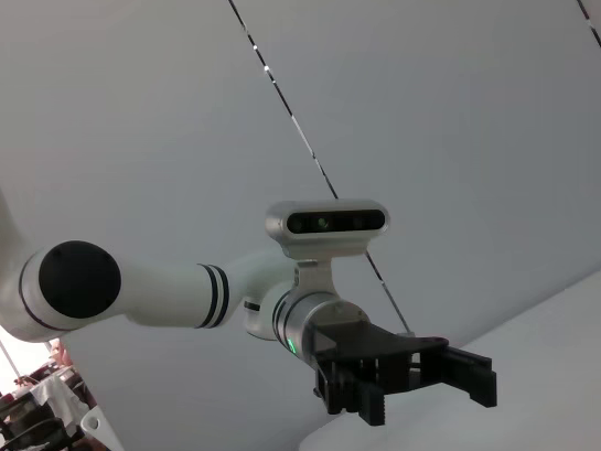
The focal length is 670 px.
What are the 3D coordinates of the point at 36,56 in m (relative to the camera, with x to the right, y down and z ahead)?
(-0.322, -0.206, 0.841)

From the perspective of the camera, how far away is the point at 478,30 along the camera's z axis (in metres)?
0.855

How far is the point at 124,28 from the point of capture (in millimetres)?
839

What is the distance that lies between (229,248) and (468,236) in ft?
1.030

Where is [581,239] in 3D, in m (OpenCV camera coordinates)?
(0.375, 0.019, 0.882)

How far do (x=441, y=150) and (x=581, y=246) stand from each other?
0.753 feet

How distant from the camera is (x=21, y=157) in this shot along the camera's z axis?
0.851m

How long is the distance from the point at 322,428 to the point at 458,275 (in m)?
0.268

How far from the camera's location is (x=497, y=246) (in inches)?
34.66

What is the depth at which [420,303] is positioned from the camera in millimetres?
884

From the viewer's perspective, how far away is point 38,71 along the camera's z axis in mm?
843

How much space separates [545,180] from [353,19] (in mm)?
326

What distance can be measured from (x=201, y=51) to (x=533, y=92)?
0.427 meters

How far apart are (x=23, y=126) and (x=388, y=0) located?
480mm

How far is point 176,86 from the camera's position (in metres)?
0.847

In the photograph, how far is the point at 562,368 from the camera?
65.9 centimetres

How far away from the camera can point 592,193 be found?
877 mm

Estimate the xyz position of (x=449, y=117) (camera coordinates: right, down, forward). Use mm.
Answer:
(193, -140, 863)
